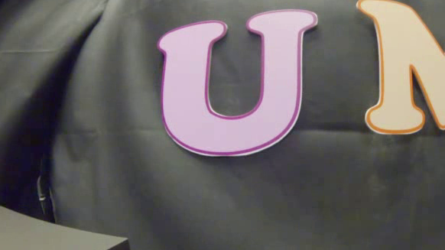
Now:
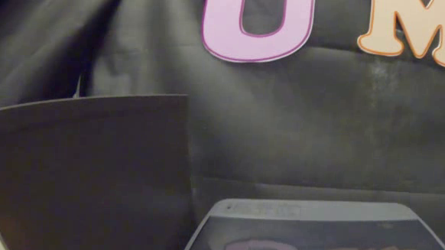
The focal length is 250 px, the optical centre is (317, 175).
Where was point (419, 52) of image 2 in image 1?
[443, 121]
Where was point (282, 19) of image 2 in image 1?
[261, 89]
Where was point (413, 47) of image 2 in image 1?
[436, 114]
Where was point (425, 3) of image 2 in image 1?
[443, 47]
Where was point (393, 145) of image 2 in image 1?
[416, 244]
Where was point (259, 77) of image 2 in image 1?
[239, 177]
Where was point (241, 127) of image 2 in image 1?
[223, 239]
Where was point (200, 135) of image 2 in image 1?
[177, 246]
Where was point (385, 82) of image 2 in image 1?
[404, 169]
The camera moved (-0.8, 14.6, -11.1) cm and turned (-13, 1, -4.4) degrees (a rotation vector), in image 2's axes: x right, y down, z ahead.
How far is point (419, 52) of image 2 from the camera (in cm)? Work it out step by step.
Match in image 1: (443, 121)
Lens distortion: too large to triangulate
Estimated depth ≈ 48.5 cm
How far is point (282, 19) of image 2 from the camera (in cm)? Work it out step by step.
Match in image 1: (261, 89)
Lens distortion: too large to triangulate
Estimated depth ≈ 44.6 cm
